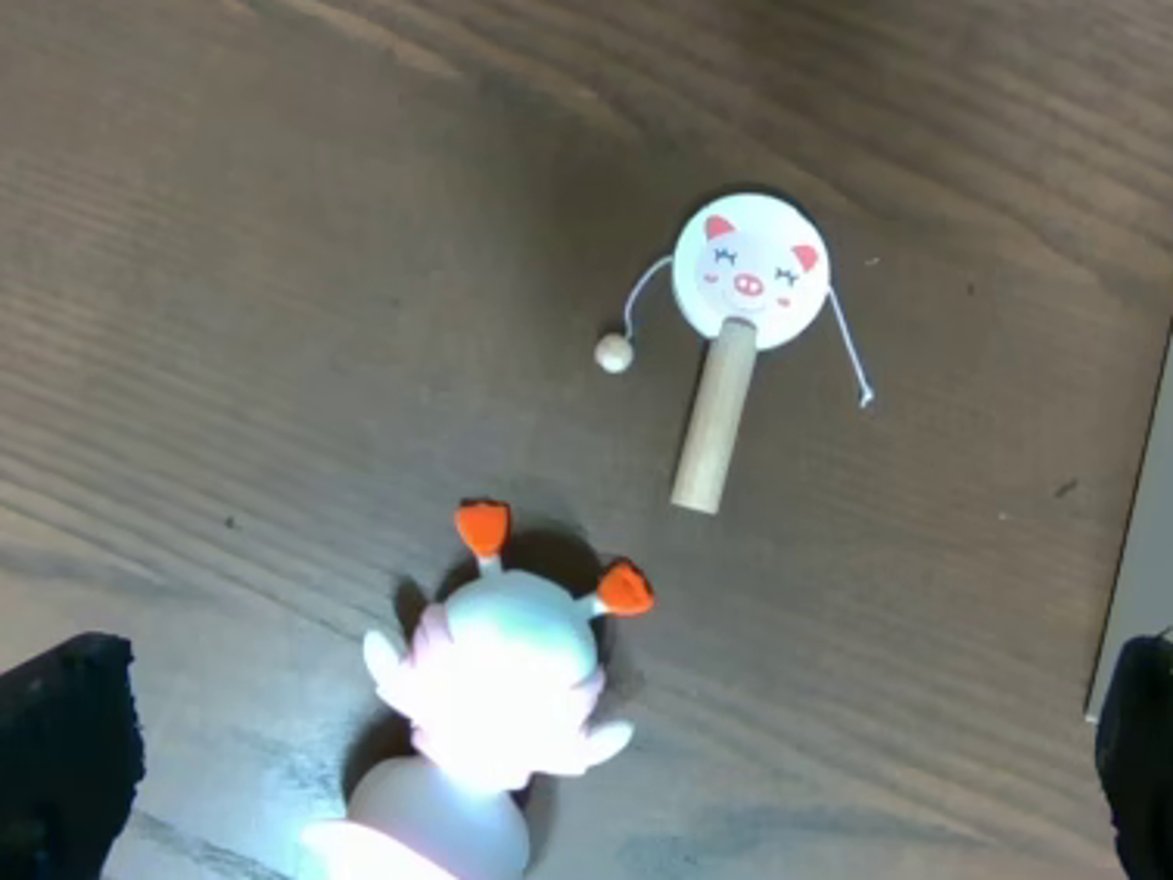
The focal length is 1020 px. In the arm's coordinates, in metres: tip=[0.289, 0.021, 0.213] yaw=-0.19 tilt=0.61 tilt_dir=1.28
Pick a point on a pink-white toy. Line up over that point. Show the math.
Pink-white toy: at (496, 676)
Where the gripper would land: (549, 551)
Gap right in the picture ≈ -0.014 m
Gap up in the picture ≈ -0.030 m
Picture right, in the arm's axes = (cos(yaw), sin(yaw)) = (cos(-0.19), sin(-0.19)) = (0.982, -0.189)
Picture up, in the arm's axes = (-sin(yaw), cos(yaw)) = (0.189, 0.982)
Move = gap right * picture right + gap up * picture up = -0.014 * (0.982, -0.189) + (-0.030) * (0.189, 0.982) = (-0.019, -0.027) m
New position = tip + move = (0.289, 0.021) + (-0.019, -0.027) = (0.270, -0.006) m
Length of the move = sqrt((-0.019)^2 + (-0.027)^2) = 0.033 m
Lined up to begin with (within 0.02 m)? 0.033 >= 0.02, so no
